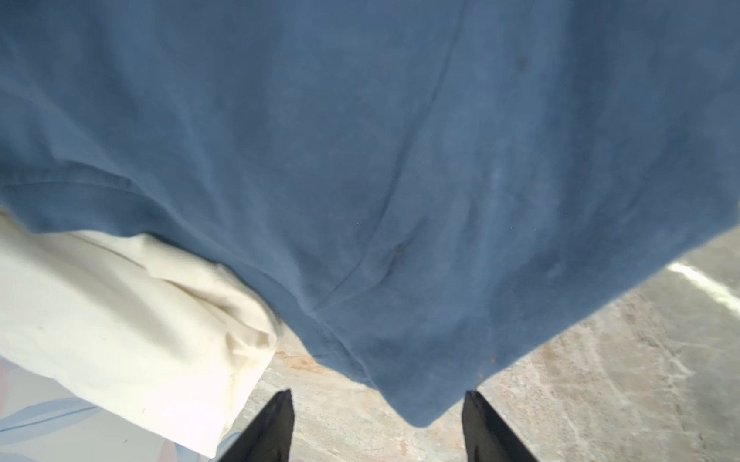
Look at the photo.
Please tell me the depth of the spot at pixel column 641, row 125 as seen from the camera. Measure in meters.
0.061 meters.
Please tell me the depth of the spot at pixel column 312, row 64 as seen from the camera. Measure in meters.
0.068 meters.
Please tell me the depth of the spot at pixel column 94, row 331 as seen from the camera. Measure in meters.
0.165 meters.
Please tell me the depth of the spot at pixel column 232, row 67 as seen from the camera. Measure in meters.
0.071 meters.
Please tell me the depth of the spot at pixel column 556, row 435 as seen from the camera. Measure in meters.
0.155 meters.
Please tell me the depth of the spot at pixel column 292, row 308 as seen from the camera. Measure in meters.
0.137 meters.
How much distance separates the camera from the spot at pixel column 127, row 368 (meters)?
0.197 meters.
